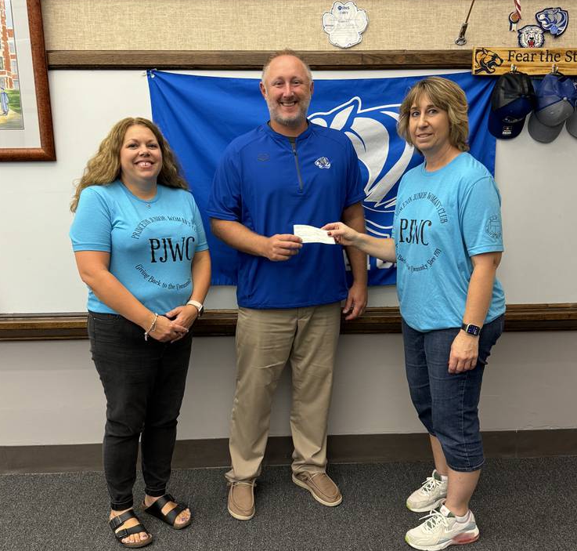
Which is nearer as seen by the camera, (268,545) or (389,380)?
(268,545)

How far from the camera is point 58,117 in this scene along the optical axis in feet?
7.25

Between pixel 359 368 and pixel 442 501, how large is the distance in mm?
687

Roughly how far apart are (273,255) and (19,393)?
1.48 meters

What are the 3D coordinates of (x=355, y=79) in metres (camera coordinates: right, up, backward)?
(0.29, 0.84, -2.21)

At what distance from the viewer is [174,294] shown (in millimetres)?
1866

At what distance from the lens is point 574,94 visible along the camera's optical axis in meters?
2.18

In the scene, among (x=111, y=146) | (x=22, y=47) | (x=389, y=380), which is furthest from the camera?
(x=389, y=380)

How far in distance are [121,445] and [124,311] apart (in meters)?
0.53

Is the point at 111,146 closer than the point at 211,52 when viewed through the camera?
Yes

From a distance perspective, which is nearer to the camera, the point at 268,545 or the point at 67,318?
the point at 268,545

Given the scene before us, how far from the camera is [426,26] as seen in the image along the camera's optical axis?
7.26 feet

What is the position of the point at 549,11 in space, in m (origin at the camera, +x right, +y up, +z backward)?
(1.13, 1.14, -2.21)

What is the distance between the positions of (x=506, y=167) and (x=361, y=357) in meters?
1.11

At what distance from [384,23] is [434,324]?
1321 mm

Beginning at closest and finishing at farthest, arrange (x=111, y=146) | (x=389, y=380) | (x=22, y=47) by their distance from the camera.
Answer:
(x=111, y=146), (x=22, y=47), (x=389, y=380)

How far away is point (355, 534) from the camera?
6.60 ft

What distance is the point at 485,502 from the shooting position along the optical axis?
2.21m

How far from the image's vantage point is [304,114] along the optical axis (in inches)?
78.9

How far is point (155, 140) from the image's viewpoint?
6.01ft

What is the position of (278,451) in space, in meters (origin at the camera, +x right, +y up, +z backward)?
(-0.05, -0.88, -2.54)

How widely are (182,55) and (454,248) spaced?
138 cm

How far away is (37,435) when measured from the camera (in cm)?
249
